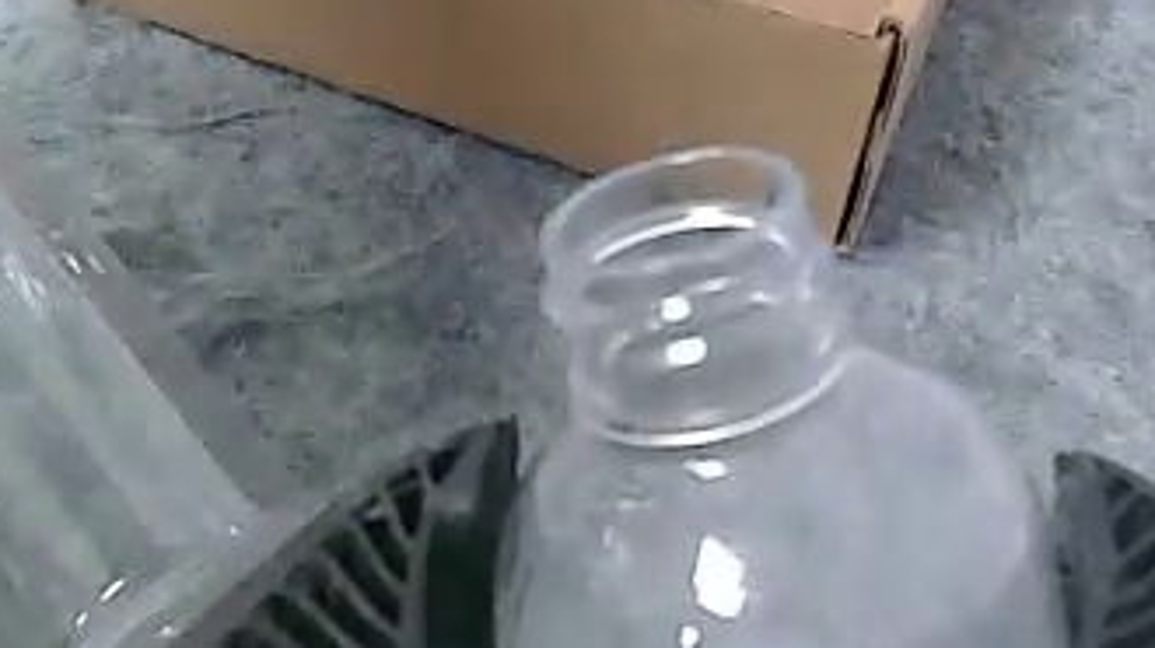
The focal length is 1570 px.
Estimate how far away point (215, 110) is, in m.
0.27
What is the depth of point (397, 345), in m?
0.24
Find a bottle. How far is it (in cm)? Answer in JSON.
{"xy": [782, 632], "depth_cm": 11.4}
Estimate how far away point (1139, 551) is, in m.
0.11
